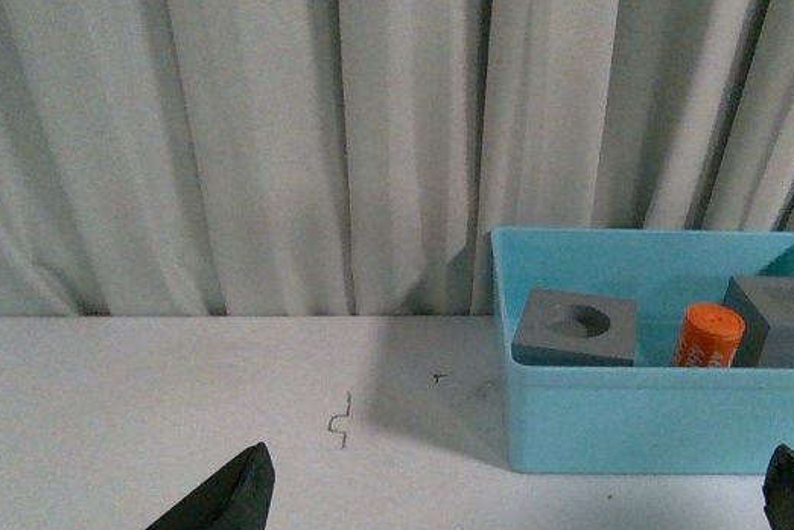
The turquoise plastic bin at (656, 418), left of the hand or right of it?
right
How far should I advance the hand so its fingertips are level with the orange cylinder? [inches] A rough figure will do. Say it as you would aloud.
twelve inches
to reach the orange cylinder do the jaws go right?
yep
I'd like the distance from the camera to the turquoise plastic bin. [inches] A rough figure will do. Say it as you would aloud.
seventeen inches
